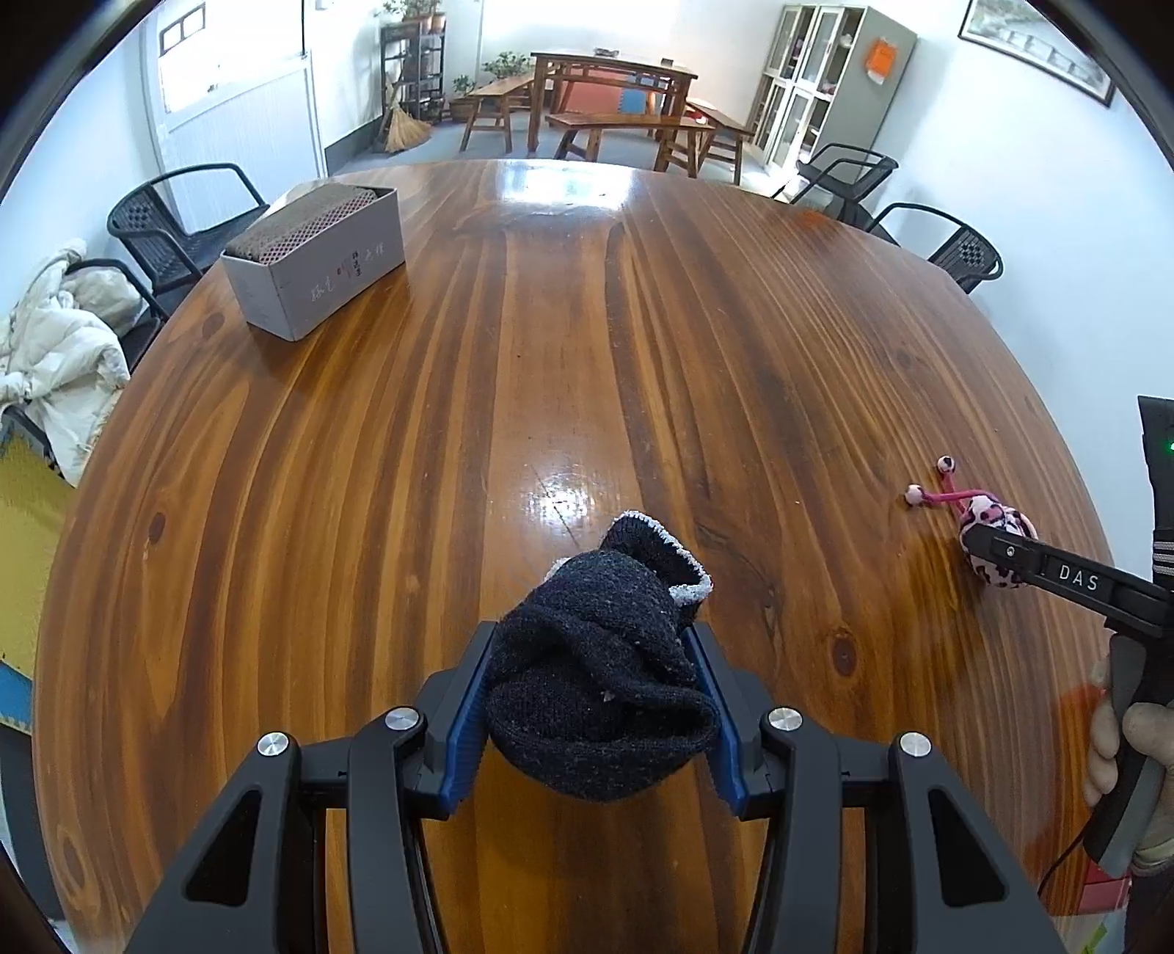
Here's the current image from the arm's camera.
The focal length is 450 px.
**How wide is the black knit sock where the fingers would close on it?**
About 1.6 in.

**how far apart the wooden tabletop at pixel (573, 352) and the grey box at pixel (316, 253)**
About 6.5 in.

